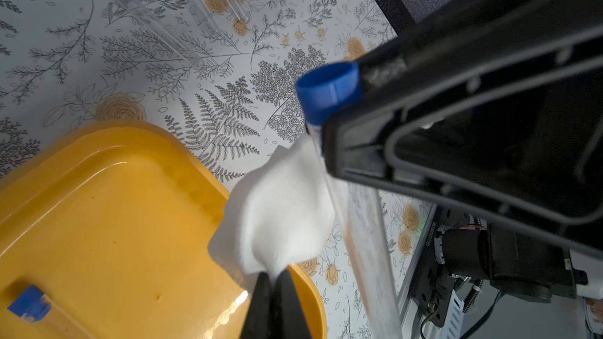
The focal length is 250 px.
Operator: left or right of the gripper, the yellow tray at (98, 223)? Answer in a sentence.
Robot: With the gripper as reference, the yellow tray at (98, 223) sits to the left.
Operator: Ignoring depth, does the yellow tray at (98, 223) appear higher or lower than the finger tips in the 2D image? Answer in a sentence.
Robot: In the 2D image, the yellow tray at (98, 223) appears higher than the finger tips.
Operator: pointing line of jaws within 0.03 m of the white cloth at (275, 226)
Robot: Yes.
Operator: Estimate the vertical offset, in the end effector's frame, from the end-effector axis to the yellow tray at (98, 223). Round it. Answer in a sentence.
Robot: In gripper coordinates, the vertical correction needed to align with the yellow tray at (98, 223) is 6 cm down.
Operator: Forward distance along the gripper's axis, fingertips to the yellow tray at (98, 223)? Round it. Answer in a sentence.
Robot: In the gripper's forward direction, the gap from the tips to the yellow tray at (98, 223) measures 9 cm.
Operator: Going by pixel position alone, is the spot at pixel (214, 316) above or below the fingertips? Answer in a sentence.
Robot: In the photo, the spot at pixel (214, 316) is below the fingertips.
